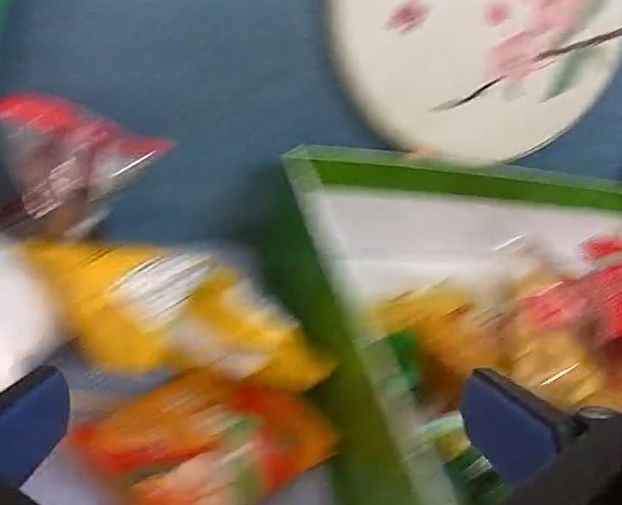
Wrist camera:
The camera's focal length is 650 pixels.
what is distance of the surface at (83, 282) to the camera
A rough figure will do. It's about 23 cm away.
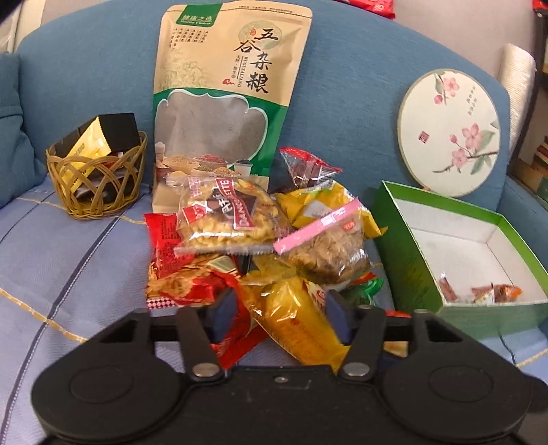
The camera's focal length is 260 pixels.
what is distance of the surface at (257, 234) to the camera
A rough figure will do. It's about 21 cm away.
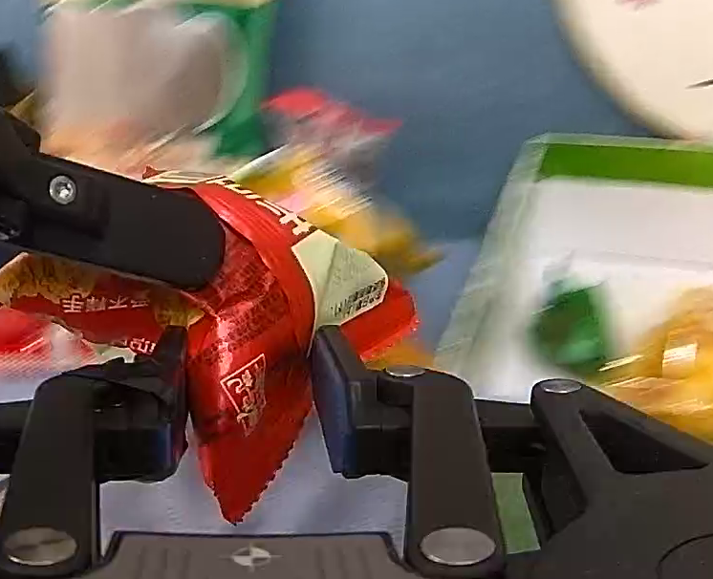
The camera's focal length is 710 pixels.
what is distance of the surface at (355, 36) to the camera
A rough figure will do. It's about 38 cm away.
